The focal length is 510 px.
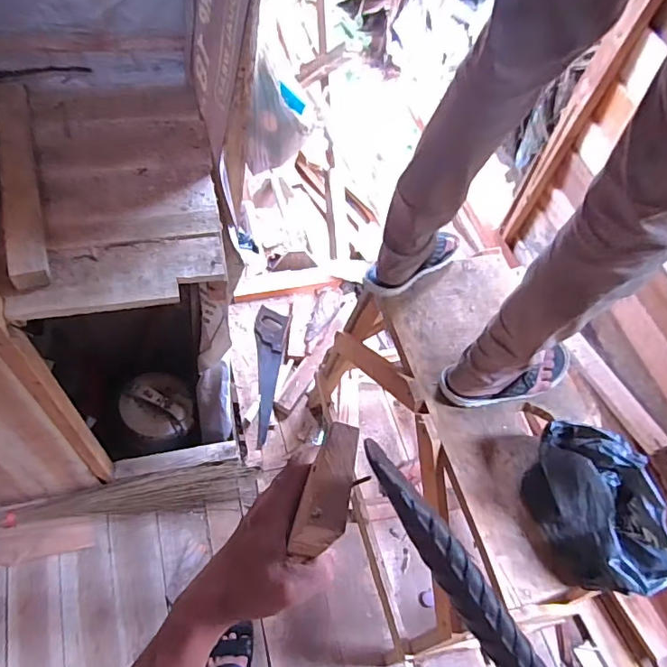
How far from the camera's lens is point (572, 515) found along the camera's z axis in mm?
795

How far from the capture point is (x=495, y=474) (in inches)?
34.82

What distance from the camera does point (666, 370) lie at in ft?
4.802

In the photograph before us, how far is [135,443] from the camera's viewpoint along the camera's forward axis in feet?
5.085

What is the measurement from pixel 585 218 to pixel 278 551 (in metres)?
0.510

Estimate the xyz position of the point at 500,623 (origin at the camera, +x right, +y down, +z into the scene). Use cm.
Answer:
(8.2, 14.7, 25.3)

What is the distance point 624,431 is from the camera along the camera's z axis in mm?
1459

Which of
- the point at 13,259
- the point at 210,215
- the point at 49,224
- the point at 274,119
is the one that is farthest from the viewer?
the point at 274,119

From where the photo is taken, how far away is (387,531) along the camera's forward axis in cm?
142.1

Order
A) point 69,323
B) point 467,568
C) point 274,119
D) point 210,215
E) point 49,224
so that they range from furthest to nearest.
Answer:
point 69,323, point 274,119, point 210,215, point 49,224, point 467,568

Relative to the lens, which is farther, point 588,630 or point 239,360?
point 239,360

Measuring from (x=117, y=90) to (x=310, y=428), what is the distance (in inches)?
39.15

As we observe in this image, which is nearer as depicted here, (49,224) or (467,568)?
(467,568)

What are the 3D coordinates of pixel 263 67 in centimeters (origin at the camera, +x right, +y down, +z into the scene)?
(-16.7, -57.0, 117.9)

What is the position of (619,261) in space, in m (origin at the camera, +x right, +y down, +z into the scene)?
(0.303, -0.071, 0.618)

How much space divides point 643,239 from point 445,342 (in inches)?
17.82

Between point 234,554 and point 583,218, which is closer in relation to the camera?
point 234,554

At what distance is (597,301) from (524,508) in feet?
1.217

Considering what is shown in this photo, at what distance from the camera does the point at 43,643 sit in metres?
1.111

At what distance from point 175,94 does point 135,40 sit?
126 millimetres

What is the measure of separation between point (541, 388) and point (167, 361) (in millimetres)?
1146

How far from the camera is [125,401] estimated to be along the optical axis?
1590mm

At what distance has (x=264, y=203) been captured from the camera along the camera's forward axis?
2.232 m
